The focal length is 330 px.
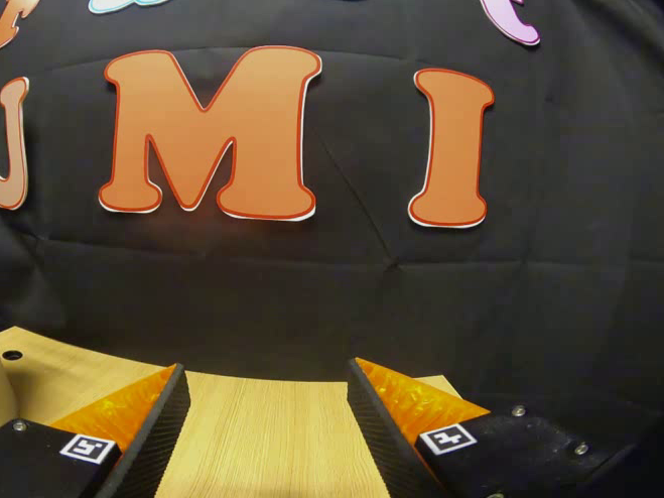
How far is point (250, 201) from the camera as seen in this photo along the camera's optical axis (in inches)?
17.87

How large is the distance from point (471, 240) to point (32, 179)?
81.9cm

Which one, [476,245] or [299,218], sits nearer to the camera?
[299,218]

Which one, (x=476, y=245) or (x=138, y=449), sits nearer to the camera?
(x=138, y=449)

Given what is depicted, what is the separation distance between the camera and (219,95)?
1.331 feet

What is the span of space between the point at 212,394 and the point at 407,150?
1.918 ft

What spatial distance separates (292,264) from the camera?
0.50 metres

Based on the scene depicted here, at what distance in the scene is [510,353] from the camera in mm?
632

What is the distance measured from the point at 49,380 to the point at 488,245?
86.5cm

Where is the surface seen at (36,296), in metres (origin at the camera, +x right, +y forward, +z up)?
(-0.622, 0.473, -0.140)

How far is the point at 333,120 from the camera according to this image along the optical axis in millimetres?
445

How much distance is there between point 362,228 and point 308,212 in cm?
8.8

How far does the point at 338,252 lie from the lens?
50.2 cm

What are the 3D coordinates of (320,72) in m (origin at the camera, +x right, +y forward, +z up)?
(-0.002, 0.420, 0.299)

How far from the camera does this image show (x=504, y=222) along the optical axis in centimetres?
53.2

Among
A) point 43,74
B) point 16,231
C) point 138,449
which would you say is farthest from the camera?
point 16,231

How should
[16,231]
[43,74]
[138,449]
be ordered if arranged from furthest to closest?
[16,231] > [43,74] > [138,449]

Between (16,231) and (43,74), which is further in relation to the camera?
(16,231)

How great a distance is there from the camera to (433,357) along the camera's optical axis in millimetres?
608

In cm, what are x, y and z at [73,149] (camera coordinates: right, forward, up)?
(-43.7, 39.6, 19.2)

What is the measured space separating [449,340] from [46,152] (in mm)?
876

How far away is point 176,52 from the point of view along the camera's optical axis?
1.264 feet

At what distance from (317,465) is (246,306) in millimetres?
321
